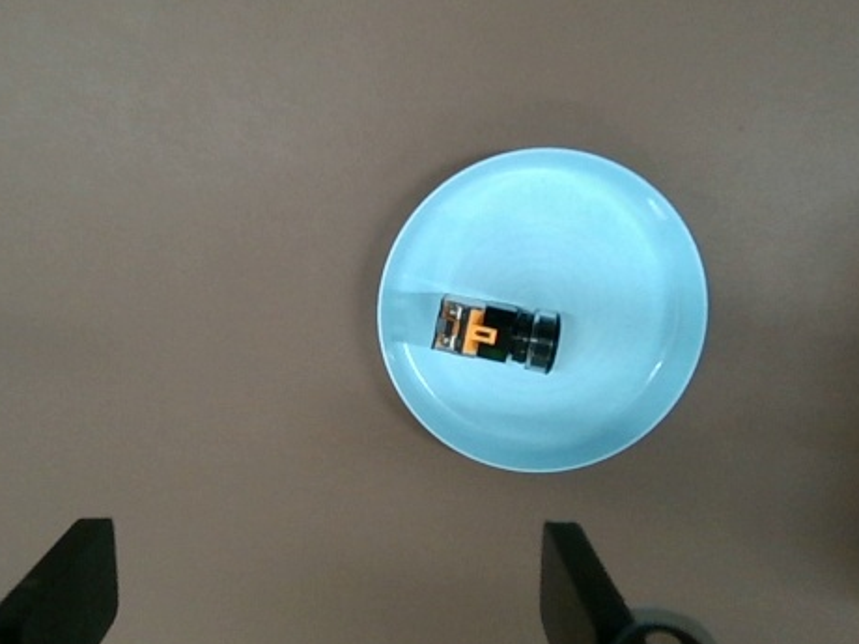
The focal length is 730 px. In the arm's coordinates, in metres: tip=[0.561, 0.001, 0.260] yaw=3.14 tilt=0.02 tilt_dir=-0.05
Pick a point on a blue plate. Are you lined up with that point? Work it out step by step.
Blue plate: pixel (561, 232)
Where the gripper would land: (365, 352)
Gap right in the image ≈ 0.115 m
Gap up in the image ≈ 0.069 m
Image right, in the arm's axes = (cos(yaw), sin(yaw)) = (cos(3.14), sin(3.14)) = (-1.000, 0.002)
Image up, in the arm's axes = (-sin(yaw), cos(yaw)) = (-0.002, -1.000)
Move = gap right · image right + gap up · image up = 0.115 · (-1.000, 0.002) + 0.069 · (-0.002, -1.000) = (-0.115, -0.069) m
Goal = tip + move = (0.561, 0.001) + (-0.115, -0.069) = (0.446, -0.068) m
Length of the move = √((-0.115)² + (-0.069)²) = 0.134 m
Lined up (within 0.02 m)? 0.134 ≥ 0.02, so no
